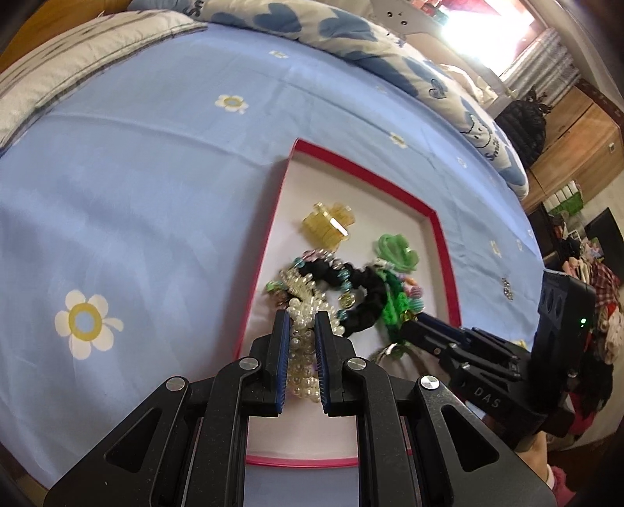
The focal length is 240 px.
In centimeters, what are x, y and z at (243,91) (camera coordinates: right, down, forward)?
(-8.6, -24.8, 29.1)

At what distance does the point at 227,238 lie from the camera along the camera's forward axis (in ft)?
0.586

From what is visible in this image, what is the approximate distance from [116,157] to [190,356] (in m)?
0.195

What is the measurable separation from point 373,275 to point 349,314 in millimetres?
43

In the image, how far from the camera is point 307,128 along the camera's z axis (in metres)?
0.300

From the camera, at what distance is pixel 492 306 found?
30.8cm

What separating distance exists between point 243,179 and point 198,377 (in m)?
0.172

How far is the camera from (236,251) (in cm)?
17.7

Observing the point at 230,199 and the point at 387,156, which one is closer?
the point at 230,199

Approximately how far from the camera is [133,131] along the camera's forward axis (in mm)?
186

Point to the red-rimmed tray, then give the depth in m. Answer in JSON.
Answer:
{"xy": [362, 175], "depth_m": 0.271}

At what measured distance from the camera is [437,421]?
1.78 inches

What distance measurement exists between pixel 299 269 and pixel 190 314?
0.082 metres

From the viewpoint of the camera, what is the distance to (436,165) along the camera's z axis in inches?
17.18

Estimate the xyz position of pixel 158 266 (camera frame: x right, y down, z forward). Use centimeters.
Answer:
(-9.8, 0.7, 14.6)

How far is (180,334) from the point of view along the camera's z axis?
0.132 meters

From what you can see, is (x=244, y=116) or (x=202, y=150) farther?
(x=244, y=116)

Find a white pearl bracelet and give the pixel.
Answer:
(302, 351)

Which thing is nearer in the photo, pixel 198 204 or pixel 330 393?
pixel 330 393
